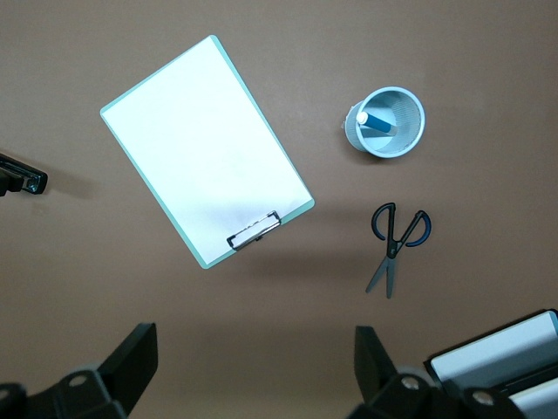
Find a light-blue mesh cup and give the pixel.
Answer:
(416, 131)

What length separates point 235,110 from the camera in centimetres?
53.0

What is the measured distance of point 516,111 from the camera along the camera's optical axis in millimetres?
519

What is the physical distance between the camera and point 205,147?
1.776 ft

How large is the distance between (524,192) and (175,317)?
62.1 centimetres

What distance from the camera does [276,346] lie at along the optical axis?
599 millimetres

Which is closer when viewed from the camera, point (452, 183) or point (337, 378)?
point (452, 183)

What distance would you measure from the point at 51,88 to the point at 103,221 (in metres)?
0.23

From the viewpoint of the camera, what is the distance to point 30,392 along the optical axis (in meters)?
0.63

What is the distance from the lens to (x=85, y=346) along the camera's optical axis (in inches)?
24.01

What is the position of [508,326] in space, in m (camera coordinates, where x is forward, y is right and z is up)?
(0.576, 0.393, -0.198)

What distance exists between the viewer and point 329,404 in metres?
0.61

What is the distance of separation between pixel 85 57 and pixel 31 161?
19.3cm

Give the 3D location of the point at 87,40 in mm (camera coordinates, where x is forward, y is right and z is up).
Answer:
(520, -301, 265)

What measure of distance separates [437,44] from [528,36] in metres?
0.14

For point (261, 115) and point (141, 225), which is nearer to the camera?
point (261, 115)

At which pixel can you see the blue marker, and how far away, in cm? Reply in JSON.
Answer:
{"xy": [377, 122], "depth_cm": 45.3}

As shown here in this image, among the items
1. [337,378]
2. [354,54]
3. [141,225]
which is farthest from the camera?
[337,378]

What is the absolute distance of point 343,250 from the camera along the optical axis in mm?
565
